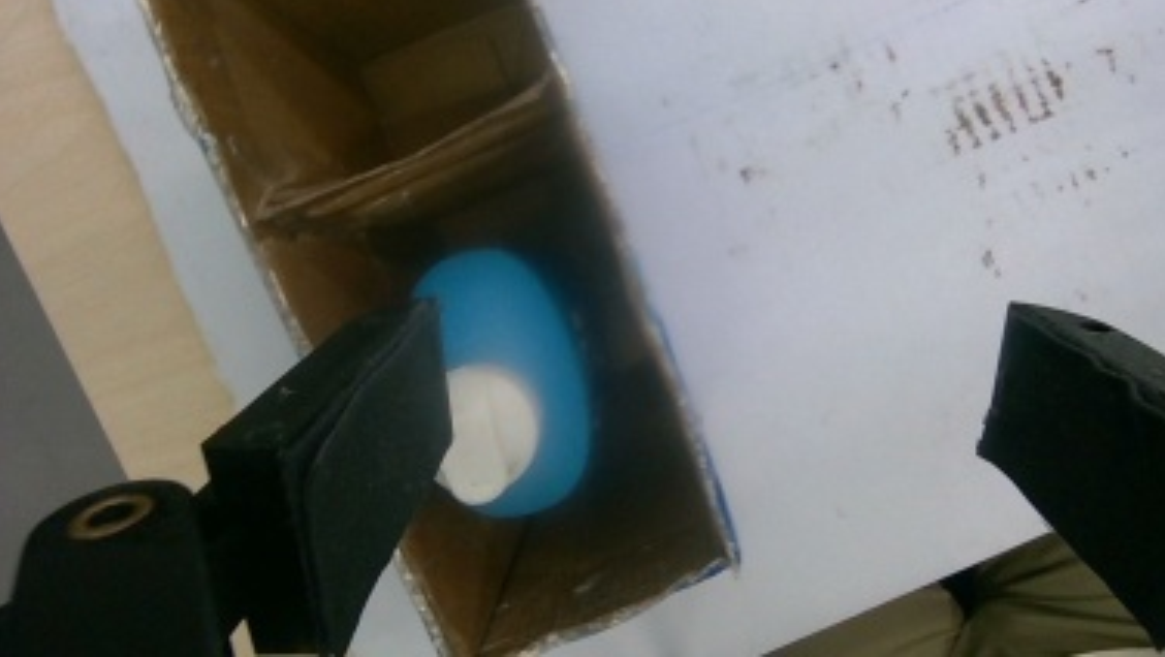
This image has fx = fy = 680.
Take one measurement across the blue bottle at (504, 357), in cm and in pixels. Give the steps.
Real span ~ 8.0 cm
Opposite edges: (490, 248), (525, 512)
Span in pixels = sqrt((525 - 490)**2 + (512 - 248)**2) = 266 px
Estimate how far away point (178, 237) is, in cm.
36.3
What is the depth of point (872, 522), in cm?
38.2
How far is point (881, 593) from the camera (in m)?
0.386
